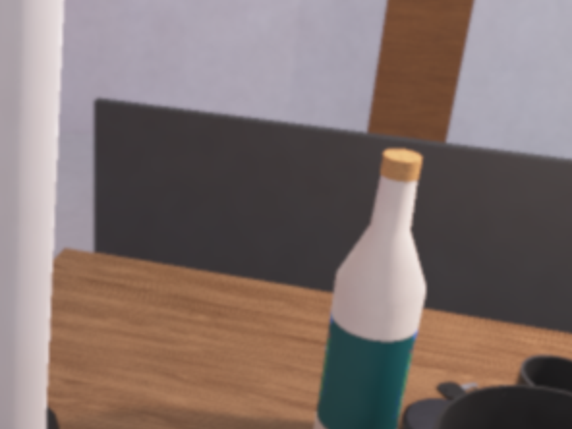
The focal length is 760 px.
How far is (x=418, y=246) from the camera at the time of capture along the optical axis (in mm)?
1132

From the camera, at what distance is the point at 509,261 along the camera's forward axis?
1121 mm

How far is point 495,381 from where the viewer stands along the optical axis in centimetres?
87.8

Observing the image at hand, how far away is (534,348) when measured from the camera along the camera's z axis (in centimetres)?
95.2

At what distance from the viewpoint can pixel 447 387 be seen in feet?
2.79
